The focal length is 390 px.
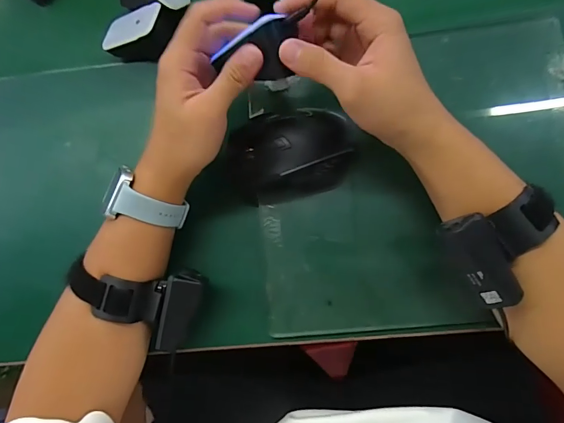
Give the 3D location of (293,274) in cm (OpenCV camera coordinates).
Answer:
(1.1, 5.9, 36.6)

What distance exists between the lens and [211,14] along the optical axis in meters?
0.285

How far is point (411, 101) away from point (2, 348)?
1.477 ft

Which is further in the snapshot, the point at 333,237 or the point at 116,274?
the point at 333,237

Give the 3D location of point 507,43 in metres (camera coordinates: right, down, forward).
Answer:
(0.211, -0.157, 0.365)

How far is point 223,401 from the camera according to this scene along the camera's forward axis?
2.084 ft

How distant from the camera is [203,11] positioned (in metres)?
0.280

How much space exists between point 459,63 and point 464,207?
0.523 feet

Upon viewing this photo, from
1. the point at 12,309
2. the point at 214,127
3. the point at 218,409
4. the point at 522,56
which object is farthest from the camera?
the point at 218,409

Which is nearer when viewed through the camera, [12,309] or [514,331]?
[514,331]

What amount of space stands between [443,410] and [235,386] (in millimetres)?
366

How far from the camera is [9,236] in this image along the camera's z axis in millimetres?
419

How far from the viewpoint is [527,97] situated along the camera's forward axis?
1.184ft

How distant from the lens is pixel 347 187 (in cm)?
37.5

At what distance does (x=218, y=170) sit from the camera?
40.2cm

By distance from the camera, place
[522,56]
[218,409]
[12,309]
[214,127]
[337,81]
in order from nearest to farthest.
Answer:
[337,81], [214,127], [522,56], [12,309], [218,409]

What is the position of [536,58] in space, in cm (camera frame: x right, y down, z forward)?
(23.7, -14.2, 36.4)

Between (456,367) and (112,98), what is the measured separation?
0.473 m

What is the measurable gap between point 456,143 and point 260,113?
183mm

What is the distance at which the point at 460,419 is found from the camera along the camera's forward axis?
363 millimetres

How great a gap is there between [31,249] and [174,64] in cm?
26.5

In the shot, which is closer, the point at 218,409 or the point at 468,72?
the point at 468,72

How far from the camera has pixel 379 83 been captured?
26.8cm
